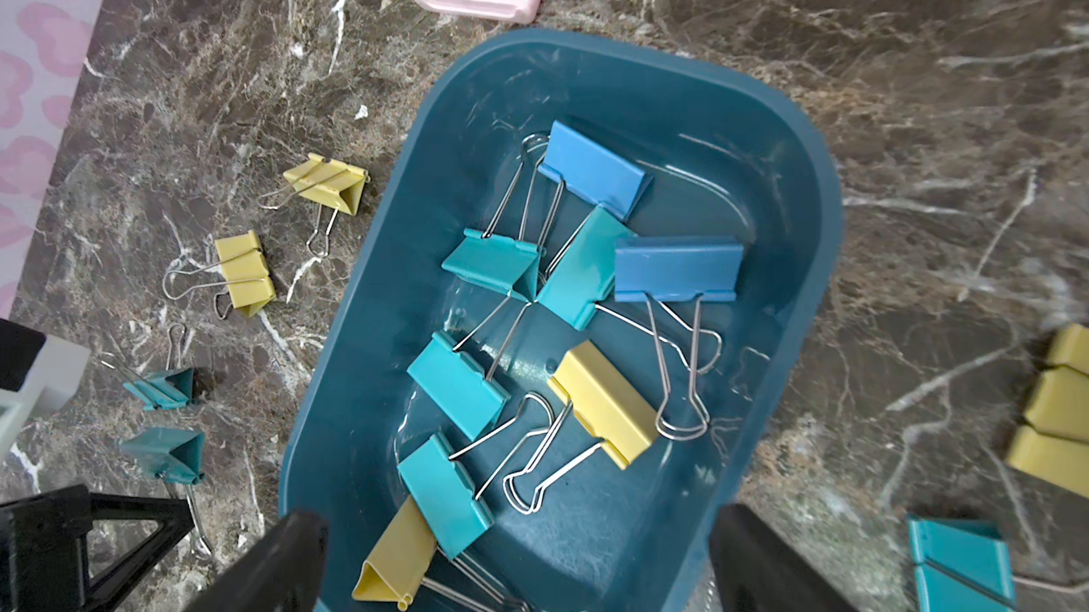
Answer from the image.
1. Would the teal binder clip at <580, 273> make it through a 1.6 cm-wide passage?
no
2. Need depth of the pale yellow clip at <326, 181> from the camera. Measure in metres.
0.280 m
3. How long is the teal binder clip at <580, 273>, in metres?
0.050 m
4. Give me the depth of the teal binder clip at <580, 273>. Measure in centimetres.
21.2 cm
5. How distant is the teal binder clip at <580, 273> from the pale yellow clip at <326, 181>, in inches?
6.7 in
